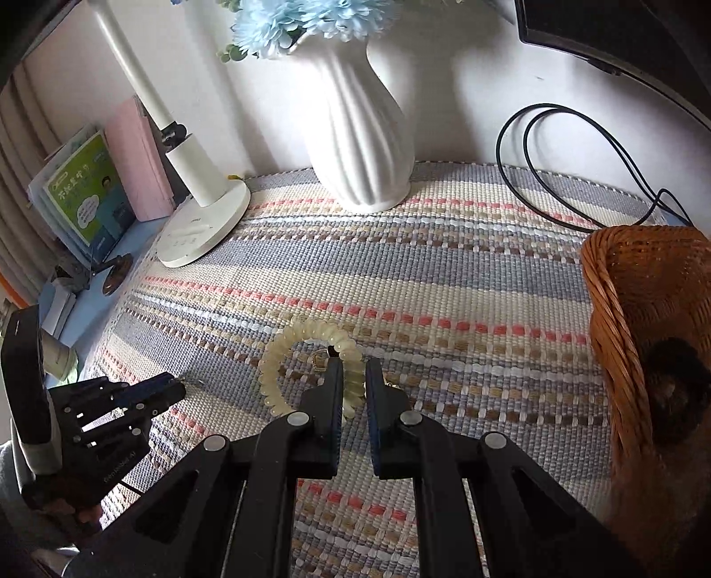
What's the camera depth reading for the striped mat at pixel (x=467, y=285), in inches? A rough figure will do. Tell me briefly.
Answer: It's 7 inches away.
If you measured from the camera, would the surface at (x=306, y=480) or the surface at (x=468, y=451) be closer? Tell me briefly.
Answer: The surface at (x=468, y=451) is closer.
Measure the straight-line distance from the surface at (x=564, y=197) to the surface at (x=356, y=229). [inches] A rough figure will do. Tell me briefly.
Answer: ~9 inches
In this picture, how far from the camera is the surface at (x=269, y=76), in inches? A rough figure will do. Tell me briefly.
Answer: The camera is 9 inches from the surface at (x=269, y=76).
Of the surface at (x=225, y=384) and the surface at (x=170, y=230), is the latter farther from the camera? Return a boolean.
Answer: true
